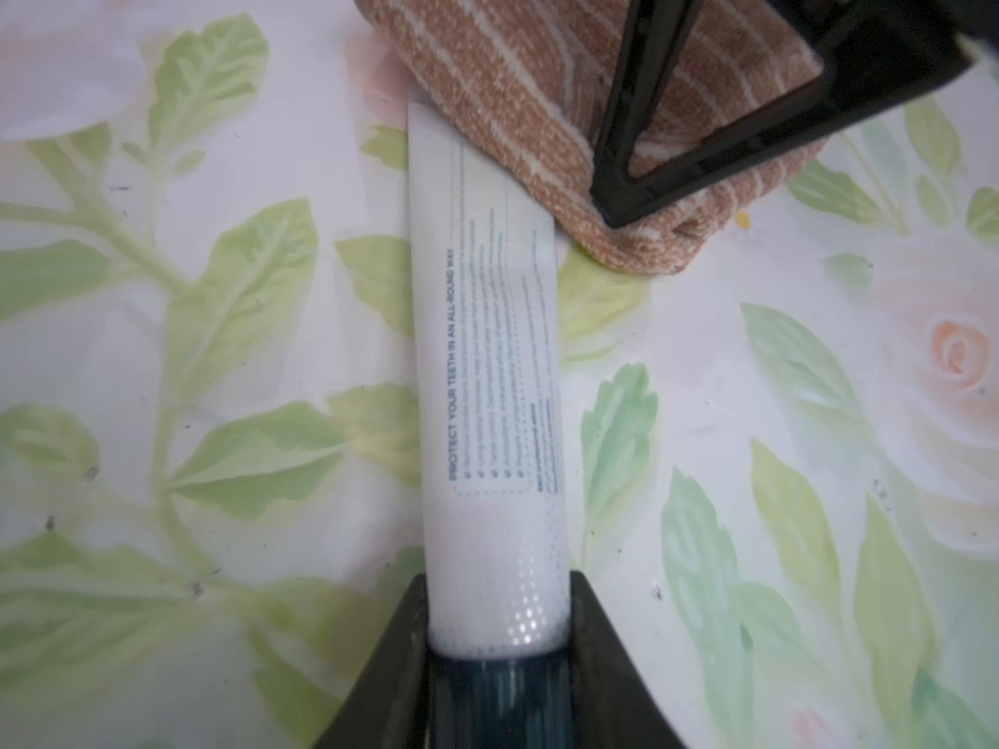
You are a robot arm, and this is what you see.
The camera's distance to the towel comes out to 4.7 in.
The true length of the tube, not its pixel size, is 4.8 in.
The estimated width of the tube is 1.4 in.
